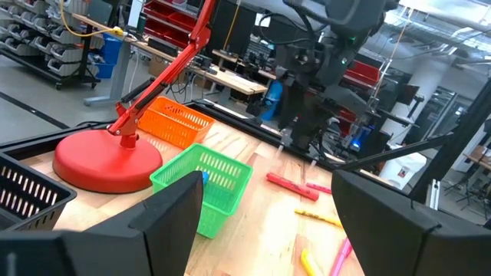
Nudging the black slotted plastic bin at pixel (x=34, y=196) so it sits further from the image's vertical centre line means moving it which way, left or right?
=> Left.
One statement says the black slotted plastic bin at pixel (x=34, y=196) is right of the image centre; another says it is left. Which should be rejected, the first or the second?
=> The first.
